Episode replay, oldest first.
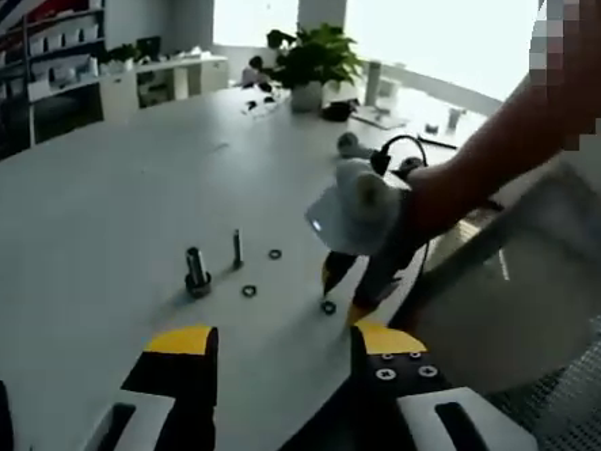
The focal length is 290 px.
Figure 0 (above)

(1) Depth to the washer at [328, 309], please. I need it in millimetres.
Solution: 353
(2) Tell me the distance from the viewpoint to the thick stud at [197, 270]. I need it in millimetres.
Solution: 329
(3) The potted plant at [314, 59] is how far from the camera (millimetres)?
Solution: 897
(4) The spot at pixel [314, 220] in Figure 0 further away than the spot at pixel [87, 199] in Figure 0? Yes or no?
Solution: no
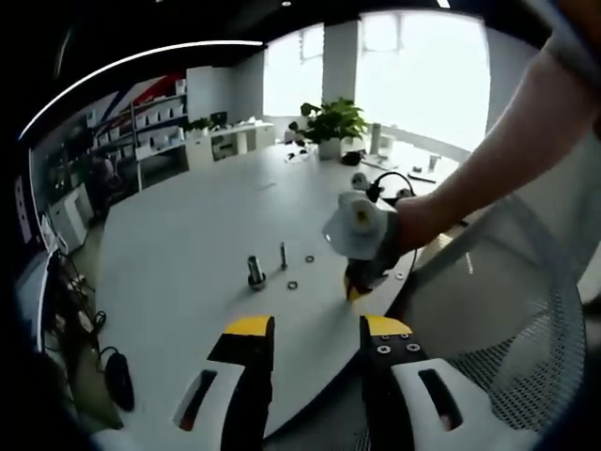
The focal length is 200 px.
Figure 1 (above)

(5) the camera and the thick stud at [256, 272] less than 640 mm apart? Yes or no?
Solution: yes
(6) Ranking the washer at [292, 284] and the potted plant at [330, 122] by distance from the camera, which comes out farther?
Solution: potted plant
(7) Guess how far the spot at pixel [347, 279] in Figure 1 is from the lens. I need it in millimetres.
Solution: 316
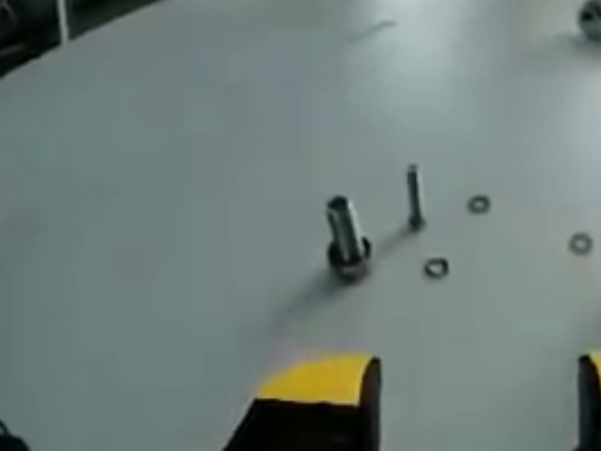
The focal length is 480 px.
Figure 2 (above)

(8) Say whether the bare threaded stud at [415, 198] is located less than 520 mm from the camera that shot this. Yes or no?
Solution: yes
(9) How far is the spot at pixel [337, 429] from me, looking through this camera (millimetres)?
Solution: 85
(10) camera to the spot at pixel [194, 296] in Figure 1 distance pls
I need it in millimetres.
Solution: 318
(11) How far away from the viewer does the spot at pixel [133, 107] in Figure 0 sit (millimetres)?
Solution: 2501
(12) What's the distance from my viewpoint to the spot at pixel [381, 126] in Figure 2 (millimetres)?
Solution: 508
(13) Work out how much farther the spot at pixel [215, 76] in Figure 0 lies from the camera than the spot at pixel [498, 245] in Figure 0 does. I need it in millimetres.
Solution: 2911
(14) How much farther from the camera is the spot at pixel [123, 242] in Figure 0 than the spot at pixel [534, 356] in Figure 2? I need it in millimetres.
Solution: 119
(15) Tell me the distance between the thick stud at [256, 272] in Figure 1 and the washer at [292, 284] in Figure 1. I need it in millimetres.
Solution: 72
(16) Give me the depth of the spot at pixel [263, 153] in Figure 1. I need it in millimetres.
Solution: 1215
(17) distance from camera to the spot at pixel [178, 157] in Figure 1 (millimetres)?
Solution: 3942
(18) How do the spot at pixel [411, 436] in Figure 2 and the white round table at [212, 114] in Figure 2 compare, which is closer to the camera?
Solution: spot at pixel [411, 436] in Figure 2
